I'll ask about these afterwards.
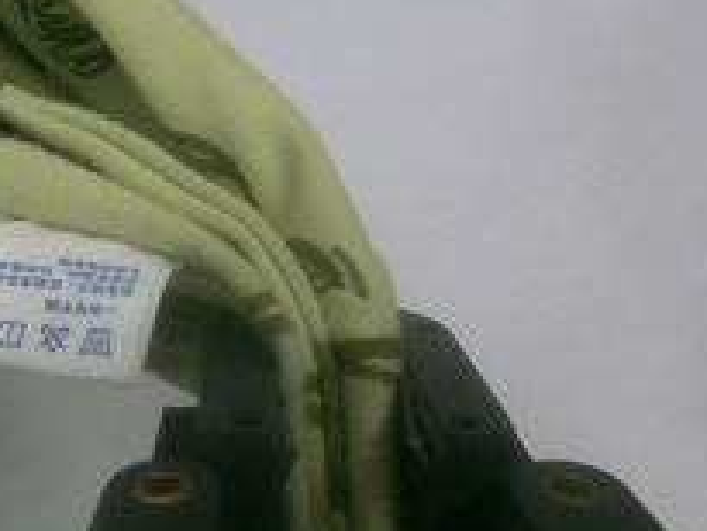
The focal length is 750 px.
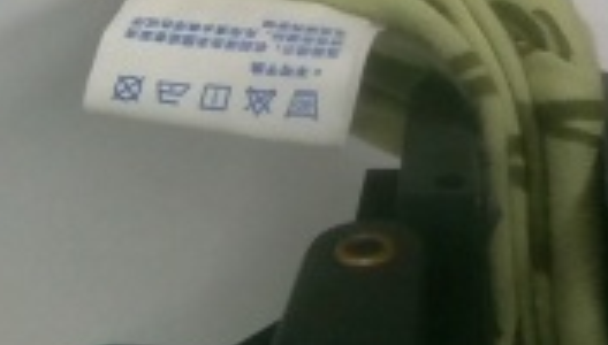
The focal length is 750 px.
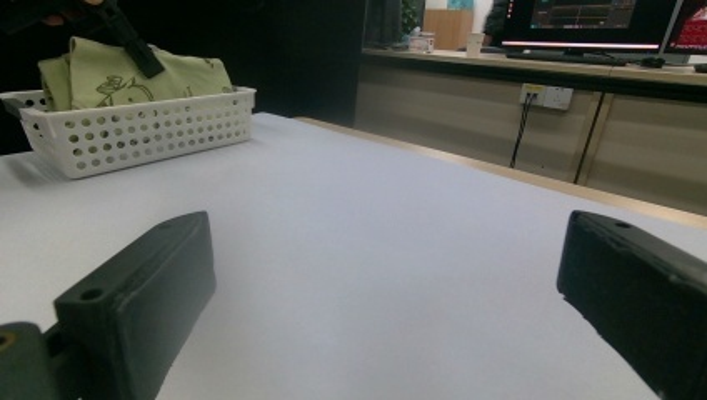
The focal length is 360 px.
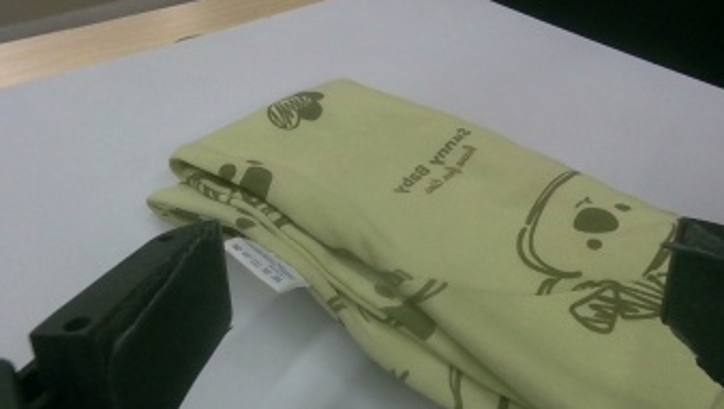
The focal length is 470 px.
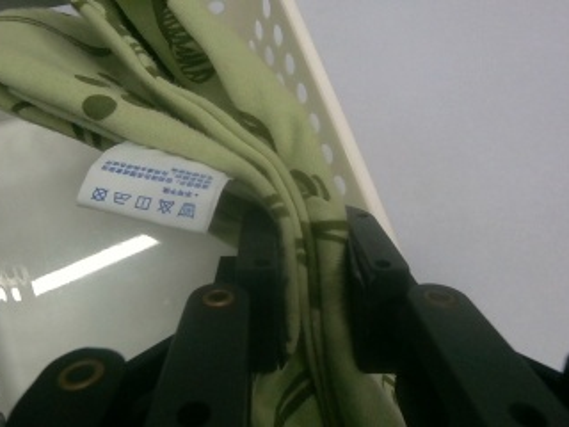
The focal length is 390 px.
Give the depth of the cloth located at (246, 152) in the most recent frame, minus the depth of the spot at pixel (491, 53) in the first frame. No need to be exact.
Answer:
-34 centimetres.
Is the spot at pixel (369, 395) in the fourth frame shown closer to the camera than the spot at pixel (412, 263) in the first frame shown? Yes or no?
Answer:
Yes.
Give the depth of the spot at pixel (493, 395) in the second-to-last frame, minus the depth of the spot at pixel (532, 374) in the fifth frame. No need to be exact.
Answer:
9 centimetres.
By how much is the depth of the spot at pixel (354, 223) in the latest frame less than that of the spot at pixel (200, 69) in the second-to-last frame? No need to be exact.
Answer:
20 centimetres.
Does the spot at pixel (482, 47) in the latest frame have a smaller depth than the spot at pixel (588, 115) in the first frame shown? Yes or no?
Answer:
Yes.
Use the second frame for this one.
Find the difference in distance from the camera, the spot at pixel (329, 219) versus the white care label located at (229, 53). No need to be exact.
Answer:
16 centimetres.
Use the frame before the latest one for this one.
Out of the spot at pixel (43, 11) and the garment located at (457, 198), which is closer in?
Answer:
The garment located at (457, 198).
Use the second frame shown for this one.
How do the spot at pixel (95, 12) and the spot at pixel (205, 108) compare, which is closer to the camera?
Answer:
The spot at pixel (205, 108).
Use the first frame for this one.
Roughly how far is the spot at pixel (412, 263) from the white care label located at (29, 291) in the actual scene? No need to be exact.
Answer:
30 centimetres.
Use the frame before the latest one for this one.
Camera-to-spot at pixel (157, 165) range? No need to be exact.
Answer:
23 centimetres.
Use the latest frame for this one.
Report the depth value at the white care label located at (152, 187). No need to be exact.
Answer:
8 centimetres.
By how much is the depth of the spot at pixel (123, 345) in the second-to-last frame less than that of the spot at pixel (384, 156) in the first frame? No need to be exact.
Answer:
32 centimetres.
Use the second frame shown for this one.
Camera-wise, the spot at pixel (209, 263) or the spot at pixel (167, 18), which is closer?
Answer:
The spot at pixel (167, 18).
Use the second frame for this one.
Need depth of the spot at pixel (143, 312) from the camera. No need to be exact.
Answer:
23 centimetres.
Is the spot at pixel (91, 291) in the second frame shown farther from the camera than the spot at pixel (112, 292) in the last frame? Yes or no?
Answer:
Yes.
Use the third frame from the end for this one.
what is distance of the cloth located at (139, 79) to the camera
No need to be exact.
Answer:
43 centimetres.
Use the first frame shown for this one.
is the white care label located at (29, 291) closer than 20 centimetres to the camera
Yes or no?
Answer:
Yes.
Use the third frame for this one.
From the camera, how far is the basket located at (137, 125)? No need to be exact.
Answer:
42 centimetres.
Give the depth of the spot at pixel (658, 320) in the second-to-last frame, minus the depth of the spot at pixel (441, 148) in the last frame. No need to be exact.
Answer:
-11 centimetres.
